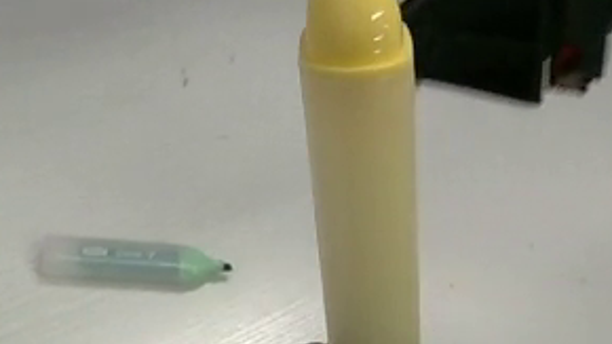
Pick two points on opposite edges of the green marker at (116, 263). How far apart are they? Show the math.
Physical size ≈ 10.7 cm
Edges: (34, 258), (230, 271)
Size in the image = √((230 − 34)² + (271 − 258)²) = 196 px
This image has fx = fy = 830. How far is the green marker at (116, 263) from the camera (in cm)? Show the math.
Distance = focal length × physical size ÷ size in the image = 830 × 10.7 ÷ 196 = 45.3 cm
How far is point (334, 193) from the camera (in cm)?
10.9
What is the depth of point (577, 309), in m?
0.59
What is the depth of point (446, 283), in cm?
55.4
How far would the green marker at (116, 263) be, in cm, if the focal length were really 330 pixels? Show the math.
Distance = focal length × physical size ÷ size in the image = 330 × 10.7 ÷ 196 = 18.0 cm
